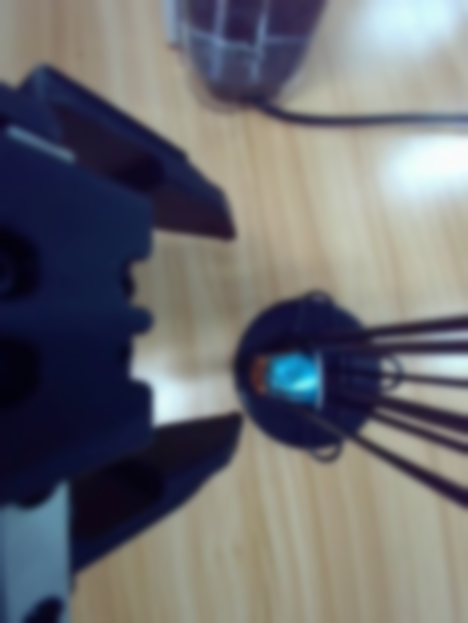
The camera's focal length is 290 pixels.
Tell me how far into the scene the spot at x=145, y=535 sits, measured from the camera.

The spot at x=145, y=535 sits 20.0 centimetres from the camera.

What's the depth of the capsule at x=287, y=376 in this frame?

Relative to the camera, the capsule at x=287, y=376 sits at a depth of 15.0 centimetres.

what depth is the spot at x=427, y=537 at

From where the picture was taken, the spot at x=427, y=537 is about 21.4 centimetres away.

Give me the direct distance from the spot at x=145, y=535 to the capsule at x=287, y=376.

Taking depth into account, the spot at x=145, y=535 and the capsule at x=287, y=376 are 15.7 centimetres apart.

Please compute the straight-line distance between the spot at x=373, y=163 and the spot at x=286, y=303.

In the real scene, the spot at x=373, y=163 and the spot at x=286, y=303 are separated by 14.6 centimetres, point to point.

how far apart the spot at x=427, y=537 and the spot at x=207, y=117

A string stretched from the spot at x=427, y=537 to the spot at x=207, y=117 would measure 37.3 centimetres.

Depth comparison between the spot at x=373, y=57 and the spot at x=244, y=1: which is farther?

Between the spot at x=373, y=57 and the spot at x=244, y=1, the one lying at greater depth is the spot at x=373, y=57.

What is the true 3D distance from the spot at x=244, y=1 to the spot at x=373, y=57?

The segment joining the spot at x=244, y=1 and the spot at x=373, y=57 has a length of 17.1 centimetres.

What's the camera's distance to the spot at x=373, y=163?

The image puts the spot at x=373, y=163 at a depth of 24.3 centimetres.

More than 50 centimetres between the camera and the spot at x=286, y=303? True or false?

False.

